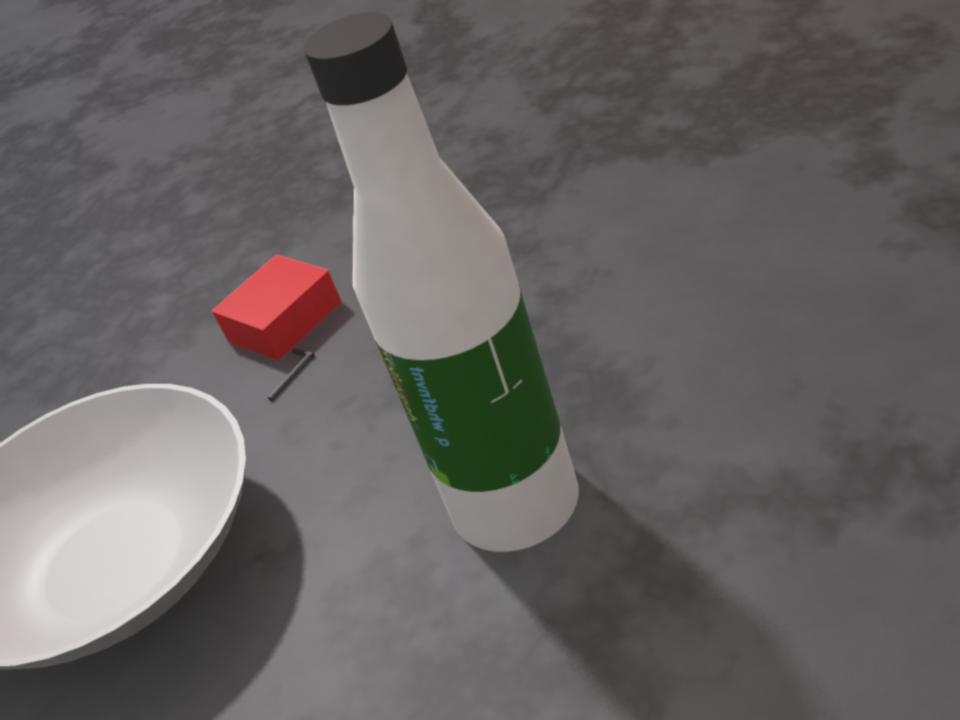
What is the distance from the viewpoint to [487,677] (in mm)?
441

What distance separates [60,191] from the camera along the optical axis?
0.862 meters

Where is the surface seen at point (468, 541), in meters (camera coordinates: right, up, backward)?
(-0.005, -0.080, -0.494)

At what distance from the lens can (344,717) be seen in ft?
1.456

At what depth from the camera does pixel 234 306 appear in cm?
63.8

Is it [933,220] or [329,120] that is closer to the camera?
[933,220]

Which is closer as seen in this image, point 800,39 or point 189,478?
point 189,478

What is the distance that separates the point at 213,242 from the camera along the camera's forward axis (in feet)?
2.444

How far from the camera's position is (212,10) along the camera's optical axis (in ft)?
3.507

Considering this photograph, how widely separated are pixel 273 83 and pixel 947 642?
0.691 metres

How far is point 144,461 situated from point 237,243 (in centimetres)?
20.7

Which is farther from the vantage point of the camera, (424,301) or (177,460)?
(177,460)

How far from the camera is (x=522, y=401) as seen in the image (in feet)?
1.437

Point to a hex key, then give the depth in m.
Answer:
[293, 372], 0.613 m

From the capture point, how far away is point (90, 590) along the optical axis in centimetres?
52.7

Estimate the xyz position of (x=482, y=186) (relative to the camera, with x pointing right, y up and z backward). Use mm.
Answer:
(2, 111, -711)

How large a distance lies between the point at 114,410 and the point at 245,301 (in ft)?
0.333

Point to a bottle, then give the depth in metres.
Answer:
(443, 301), 0.395 metres

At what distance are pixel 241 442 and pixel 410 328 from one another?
154 mm
